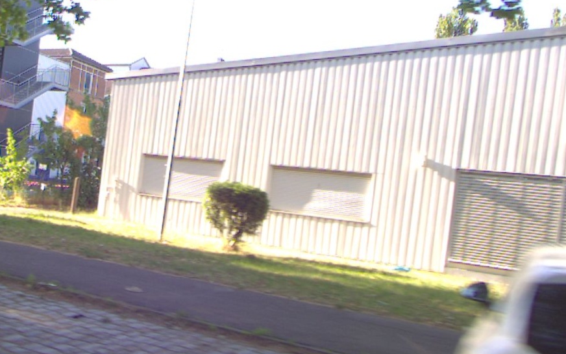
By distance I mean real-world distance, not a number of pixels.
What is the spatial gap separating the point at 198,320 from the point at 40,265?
3640 mm

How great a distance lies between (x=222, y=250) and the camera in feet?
48.6

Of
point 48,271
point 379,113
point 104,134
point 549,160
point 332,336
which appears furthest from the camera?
point 104,134

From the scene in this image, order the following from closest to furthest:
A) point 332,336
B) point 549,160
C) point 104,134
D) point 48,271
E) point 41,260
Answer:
1. point 332,336
2. point 48,271
3. point 41,260
4. point 549,160
5. point 104,134

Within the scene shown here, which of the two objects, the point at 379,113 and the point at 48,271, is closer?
the point at 48,271

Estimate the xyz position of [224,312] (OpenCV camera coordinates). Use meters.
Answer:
(-0.71, 1.55, 7.61)

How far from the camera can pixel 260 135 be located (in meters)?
19.3

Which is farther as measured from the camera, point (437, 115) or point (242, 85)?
point (242, 85)

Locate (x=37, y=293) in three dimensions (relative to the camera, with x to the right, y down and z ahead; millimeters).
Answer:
(-3019, 1376, 7493)

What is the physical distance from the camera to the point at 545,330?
8.88 ft

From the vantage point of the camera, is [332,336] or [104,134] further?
[104,134]

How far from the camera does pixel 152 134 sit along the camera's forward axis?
20574 mm

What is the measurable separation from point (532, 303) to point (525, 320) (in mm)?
125

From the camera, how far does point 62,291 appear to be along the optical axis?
750 centimetres

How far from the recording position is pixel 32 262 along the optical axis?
9.42m

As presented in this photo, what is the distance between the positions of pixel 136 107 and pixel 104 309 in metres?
14.6

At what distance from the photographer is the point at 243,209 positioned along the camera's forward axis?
14254 mm

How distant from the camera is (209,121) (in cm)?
1987

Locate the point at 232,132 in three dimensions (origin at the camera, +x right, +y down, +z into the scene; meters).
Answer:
(-1.56, -1.31, 19.56)

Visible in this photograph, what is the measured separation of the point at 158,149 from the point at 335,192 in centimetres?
595

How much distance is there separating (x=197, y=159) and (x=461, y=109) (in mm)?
7581

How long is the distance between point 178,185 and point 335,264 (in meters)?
7.21

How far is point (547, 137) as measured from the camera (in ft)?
54.5
